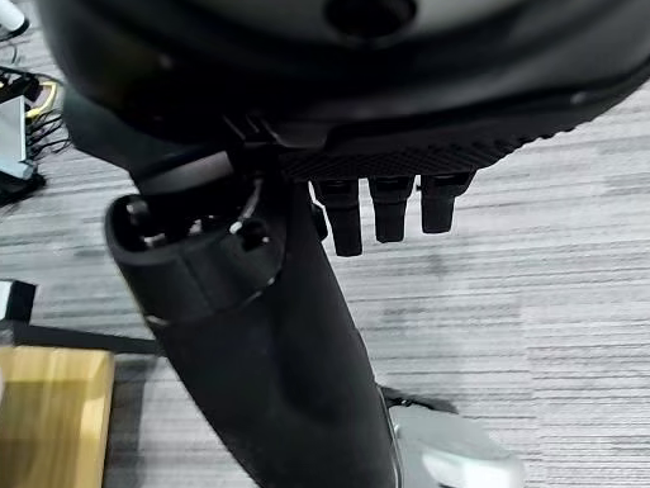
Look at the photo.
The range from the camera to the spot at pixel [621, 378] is fifty centimetres.
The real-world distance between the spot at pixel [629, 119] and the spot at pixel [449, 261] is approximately thirty-eight centimetres.
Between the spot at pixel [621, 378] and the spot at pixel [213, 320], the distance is sixty-four centimetres.
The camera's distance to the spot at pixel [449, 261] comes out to sixty-two centimetres.
